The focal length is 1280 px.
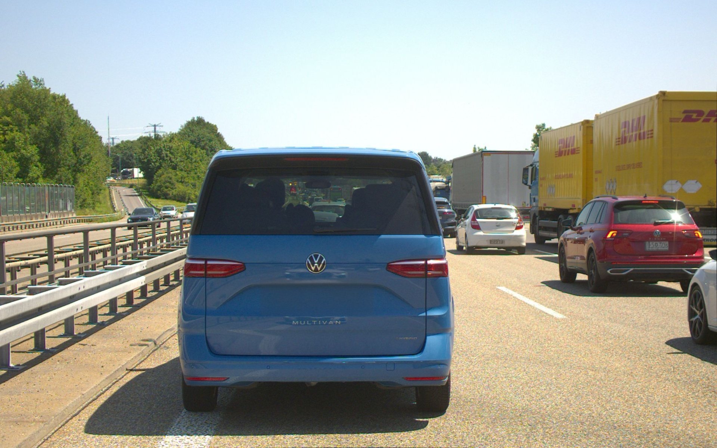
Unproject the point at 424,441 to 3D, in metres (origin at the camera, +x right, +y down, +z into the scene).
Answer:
(0.44, 1.41, 8.21)

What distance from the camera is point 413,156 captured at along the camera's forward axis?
8679mm

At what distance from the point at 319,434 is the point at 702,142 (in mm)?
22693

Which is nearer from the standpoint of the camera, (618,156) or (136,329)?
(136,329)

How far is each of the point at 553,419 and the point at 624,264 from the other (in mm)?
12136

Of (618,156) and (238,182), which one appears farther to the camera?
(618,156)

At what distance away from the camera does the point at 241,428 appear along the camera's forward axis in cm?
862

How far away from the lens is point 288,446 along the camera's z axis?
26.4 ft

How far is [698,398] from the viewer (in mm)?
9933

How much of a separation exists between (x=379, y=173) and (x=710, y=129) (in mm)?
22399

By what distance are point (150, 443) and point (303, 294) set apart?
4.54 feet

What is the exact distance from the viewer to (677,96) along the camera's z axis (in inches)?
1152

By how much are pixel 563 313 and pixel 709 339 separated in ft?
13.3

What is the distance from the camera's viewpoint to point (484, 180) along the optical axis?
214ft

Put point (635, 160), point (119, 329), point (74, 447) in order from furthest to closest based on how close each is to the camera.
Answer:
point (635, 160), point (119, 329), point (74, 447)

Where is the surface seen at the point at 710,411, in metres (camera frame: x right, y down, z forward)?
(2.58, 1.39, 9.30)

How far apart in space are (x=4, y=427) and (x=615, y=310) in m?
11.5

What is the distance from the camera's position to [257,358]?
838cm

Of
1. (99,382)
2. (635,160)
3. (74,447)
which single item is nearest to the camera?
(74,447)

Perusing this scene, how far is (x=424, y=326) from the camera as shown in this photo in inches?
332

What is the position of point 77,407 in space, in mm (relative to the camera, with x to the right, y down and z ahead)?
(-1958, 1312, 9007)

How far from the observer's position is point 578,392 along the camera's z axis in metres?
10.1
